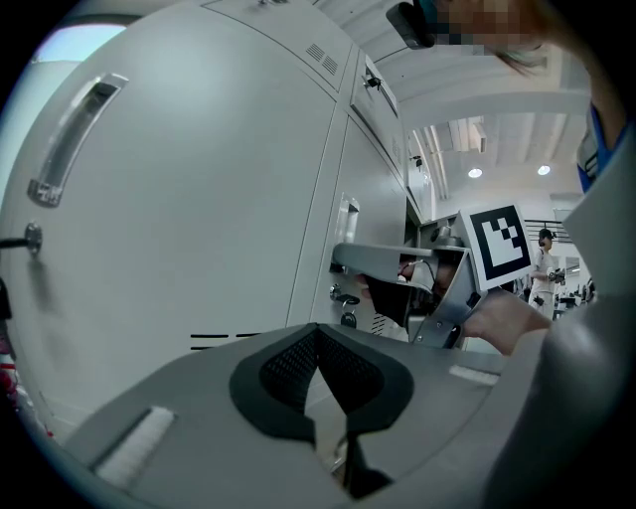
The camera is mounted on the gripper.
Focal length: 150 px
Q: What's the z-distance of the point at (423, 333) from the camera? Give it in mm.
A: 111
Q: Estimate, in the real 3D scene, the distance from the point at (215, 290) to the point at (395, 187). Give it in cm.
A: 39.2
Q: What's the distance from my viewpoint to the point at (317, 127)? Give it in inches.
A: 6.0
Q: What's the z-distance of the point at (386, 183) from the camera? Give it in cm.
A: 28.4
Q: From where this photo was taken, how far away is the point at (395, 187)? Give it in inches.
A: 12.7
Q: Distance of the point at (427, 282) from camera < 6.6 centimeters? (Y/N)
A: N
